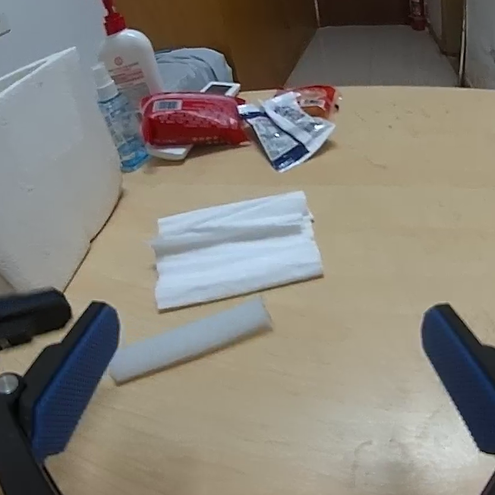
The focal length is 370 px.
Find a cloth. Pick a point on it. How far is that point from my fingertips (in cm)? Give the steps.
Where the fingertips would meet: at (272, 301), depth ≈ 12.9 cm
Cloth: at (230, 251), depth ≈ 26.0 cm
Ahead = object depth - fingertip depth = 26.0 - 12.9 = 13.1 cm
Right of the fingertips ≈ -2.9 cm
Down from the fingertips ≈ 0.0 cm
Total distance = √(ahead² + right² + down²) = √(13.1² + (-2.9)² + 0.0²) = 13.4 cm
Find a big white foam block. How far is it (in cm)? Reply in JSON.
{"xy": [9, 189], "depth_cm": 21.2}
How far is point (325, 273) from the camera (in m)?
0.241
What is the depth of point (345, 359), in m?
0.189
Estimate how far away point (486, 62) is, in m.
1.516
